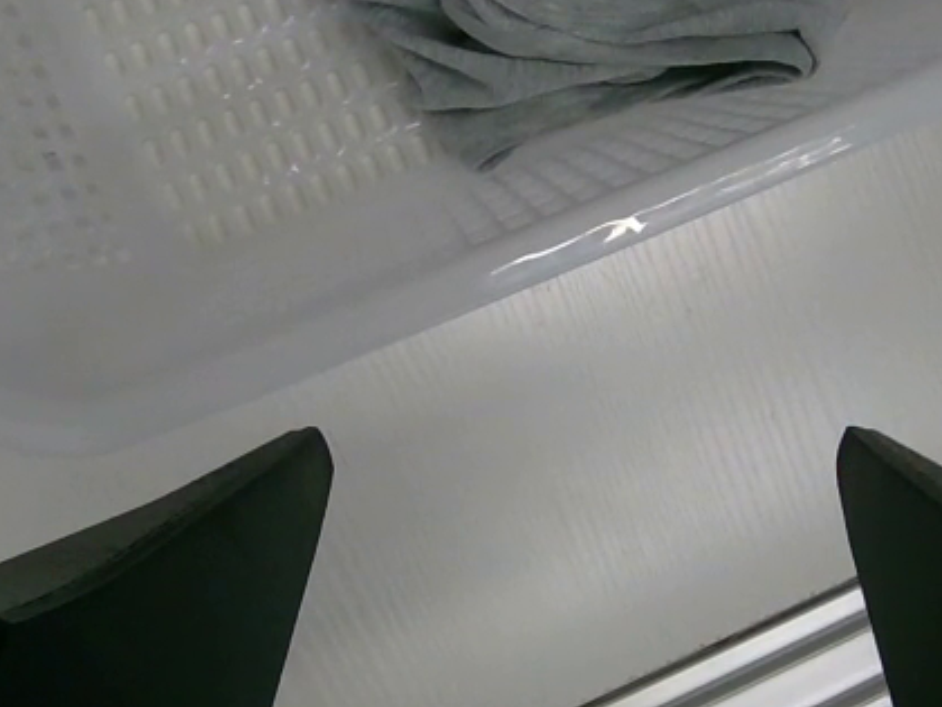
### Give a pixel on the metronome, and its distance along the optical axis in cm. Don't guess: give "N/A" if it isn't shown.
N/A

